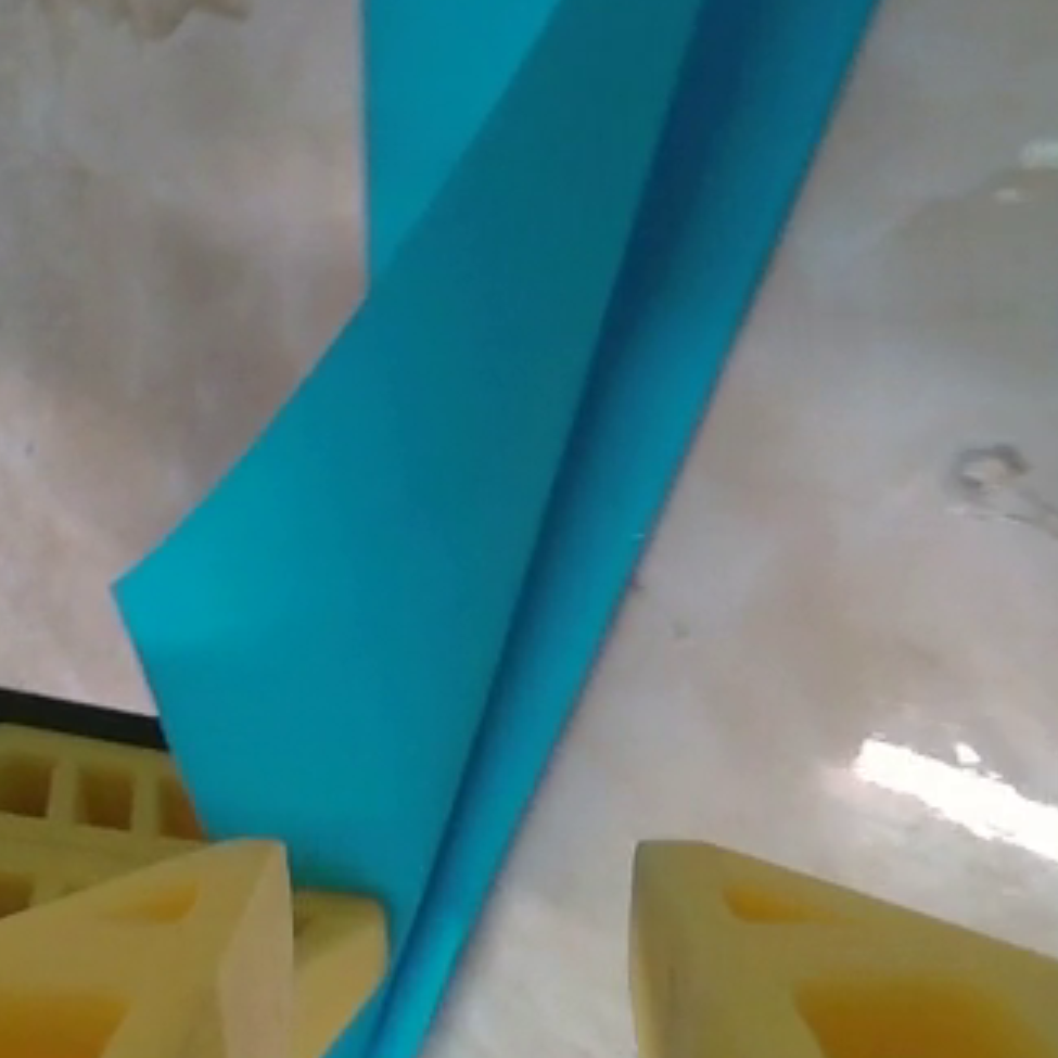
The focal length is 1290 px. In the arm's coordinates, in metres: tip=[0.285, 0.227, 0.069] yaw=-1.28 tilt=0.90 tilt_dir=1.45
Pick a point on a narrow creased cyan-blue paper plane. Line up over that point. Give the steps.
Narrow creased cyan-blue paper plane: pixel (603, 79)
Going straight down, the gripper lands at: (892, 711)
Offset right in the image ≈ -0.015 m
Offset up in the image ≈ 0.063 m
Image right, in the arm's axes = (cos(yaw), sin(yaw)) = (cos(-1.28), sin(-1.28)) = (0.287, -0.958)
Image up, in the arm's axes = (-sin(yaw), cos(yaw)) = (0.958, 0.287)
Move = offset right × image right + offset up × image up = -0.015 × (0.287, -0.958) + 0.063 × (0.958, 0.287) = (0.056, 0.032) m
New position = tip + move = (0.285, 0.227) + (0.056, 0.032) = (0.341, 0.259) m
Distance to move = √(0.056² + 0.032²) = 0.064 m
Already lined up (within 0.02 m)? 0.064 ≥ 0.02, so no
